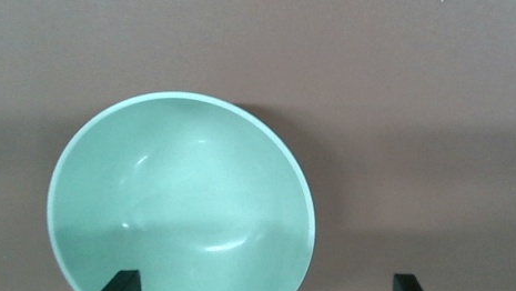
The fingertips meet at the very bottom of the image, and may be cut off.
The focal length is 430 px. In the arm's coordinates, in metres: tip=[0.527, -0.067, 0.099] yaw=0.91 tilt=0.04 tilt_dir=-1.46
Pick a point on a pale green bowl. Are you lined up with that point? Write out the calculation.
Pale green bowl: pixel (174, 188)
Where the gripper would land: (282, 210)
Offset right in the image ~ -0.068 m
Offset up in the image ~ 0.008 m
Image right, in the arm's axes = (cos(yaw), sin(yaw)) = (cos(0.91), sin(0.91)) = (0.614, 0.790)
Image up, in the arm's axes = (-sin(yaw), cos(yaw)) = (-0.790, 0.614)
Move = offset right * image right + offset up * image up = -0.068 * (0.614, 0.790) + 0.008 * (-0.790, 0.614) = (-0.048, -0.049) m
New position = tip + move = (0.527, -0.067) + (-0.048, -0.049) = (0.479, -0.116) m
Distance to move = sqrt((-0.048)**2 + (-0.049)**2) = 0.069 m
Lined up (within 0.02 m)? 0.069 >= 0.02, so no
